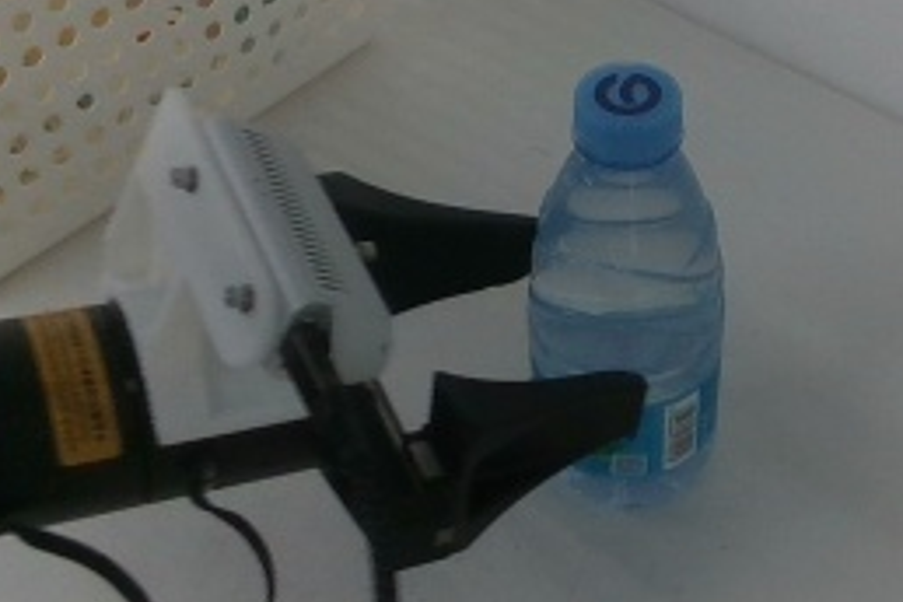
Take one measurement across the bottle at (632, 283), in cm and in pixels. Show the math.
Actual span ≈ 6.0 cm
Edge pixels: (530, 283), (722, 283)
Span in the image = 722 - 530 = 192 px
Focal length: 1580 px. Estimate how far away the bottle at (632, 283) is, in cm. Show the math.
Depth = focal length × actual span / span in the image = 1580 × 6.0 / 192 = 49.4 cm
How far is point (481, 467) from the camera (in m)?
0.433
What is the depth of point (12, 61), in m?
0.567
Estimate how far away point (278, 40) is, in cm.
68.2
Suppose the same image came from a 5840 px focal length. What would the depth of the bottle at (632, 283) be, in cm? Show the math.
Depth = focal length × actual span / span in the image = 5840 × 6.0 / 192 = 182.5 cm
